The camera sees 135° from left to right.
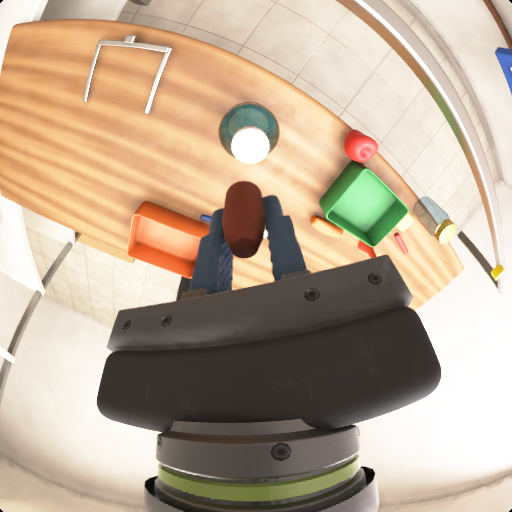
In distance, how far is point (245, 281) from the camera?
566 millimetres

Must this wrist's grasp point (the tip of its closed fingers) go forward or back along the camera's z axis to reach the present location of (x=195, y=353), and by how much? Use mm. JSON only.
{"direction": "back", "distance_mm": 93}

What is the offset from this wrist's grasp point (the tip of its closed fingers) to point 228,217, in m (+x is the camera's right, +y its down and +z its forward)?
(-0.009, 0.009, -0.036)

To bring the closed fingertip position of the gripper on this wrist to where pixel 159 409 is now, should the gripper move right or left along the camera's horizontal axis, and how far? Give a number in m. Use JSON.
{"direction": "left", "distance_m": 0.021}

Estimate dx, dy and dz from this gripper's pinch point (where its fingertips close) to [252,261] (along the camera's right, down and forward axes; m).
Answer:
(-0.002, 0.043, 0.366)

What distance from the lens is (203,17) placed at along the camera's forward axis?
1.740 feet

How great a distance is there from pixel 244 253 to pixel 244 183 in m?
0.057

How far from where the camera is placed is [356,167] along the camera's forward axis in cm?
32.6

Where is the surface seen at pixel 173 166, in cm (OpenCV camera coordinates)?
(-14.8, -16.0, 34.7)

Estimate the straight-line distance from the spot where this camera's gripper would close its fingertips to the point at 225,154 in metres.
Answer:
0.241

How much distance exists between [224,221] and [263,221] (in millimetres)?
22

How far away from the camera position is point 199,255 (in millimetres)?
114

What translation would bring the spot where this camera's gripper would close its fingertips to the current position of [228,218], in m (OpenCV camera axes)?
(-0.009, 0.010, -0.036)

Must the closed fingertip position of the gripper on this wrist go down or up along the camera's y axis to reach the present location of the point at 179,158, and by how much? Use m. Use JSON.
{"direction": "up", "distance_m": 0.141}

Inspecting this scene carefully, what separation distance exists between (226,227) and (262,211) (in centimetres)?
2.4

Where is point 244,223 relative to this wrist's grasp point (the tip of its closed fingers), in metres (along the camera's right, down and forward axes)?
(0.000, 0.014, -0.042)

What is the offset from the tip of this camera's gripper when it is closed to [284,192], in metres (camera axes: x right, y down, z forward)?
(0.060, -0.090, 0.245)

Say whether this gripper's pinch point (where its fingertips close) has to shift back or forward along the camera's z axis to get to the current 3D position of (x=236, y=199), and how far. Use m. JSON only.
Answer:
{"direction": "back", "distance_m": 0.028}

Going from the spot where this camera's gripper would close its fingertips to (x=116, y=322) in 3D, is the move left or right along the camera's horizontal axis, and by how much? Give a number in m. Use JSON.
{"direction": "left", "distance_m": 0.053}

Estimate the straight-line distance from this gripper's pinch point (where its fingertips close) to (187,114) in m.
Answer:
0.261
